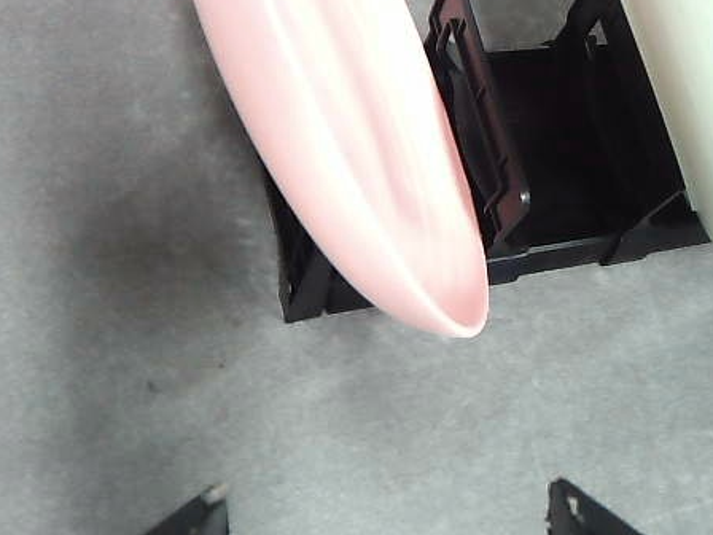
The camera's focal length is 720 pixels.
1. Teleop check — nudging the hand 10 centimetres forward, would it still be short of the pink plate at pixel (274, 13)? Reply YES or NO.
NO
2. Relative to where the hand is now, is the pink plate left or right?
left
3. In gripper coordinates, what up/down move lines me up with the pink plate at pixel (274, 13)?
8.0 centimetres up
